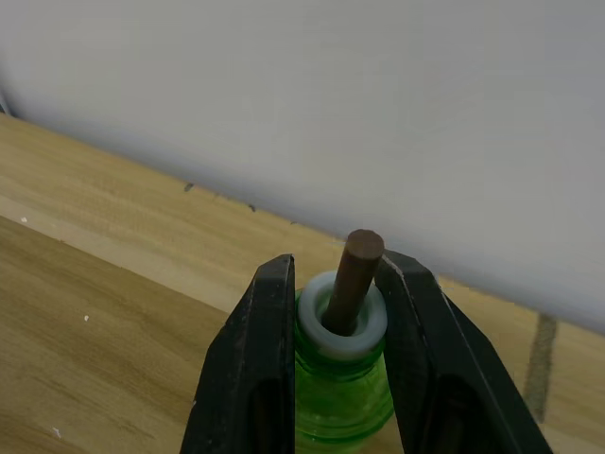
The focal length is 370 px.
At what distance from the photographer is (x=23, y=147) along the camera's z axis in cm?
20.3

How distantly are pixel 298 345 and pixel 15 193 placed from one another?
178mm

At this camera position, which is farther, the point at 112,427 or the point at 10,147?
the point at 10,147

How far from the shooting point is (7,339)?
5.39 inches

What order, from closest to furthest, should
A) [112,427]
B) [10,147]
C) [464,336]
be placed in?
[464,336] → [112,427] → [10,147]

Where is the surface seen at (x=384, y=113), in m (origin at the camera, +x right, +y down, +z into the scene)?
(0.030, -0.042, 0.138)

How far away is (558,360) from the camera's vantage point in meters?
0.153

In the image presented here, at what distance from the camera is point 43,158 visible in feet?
0.656

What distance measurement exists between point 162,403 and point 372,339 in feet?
0.296

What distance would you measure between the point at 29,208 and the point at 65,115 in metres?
0.065

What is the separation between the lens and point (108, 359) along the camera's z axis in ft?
0.446

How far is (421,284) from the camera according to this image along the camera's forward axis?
7.6 centimetres

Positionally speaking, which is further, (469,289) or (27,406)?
(469,289)

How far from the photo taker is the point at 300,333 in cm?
8.2

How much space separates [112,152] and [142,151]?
0.025 metres

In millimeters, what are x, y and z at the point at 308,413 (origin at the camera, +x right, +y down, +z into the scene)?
(1, 47, 92)

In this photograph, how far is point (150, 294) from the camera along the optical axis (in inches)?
6.09

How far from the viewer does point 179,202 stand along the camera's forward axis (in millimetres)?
189

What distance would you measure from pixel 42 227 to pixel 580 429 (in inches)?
9.44

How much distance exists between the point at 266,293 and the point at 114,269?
113 millimetres

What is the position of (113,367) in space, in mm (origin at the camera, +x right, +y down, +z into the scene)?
(-69, 52, 135)

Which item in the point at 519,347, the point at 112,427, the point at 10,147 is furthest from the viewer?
the point at 10,147

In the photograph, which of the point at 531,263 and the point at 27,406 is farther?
the point at 531,263
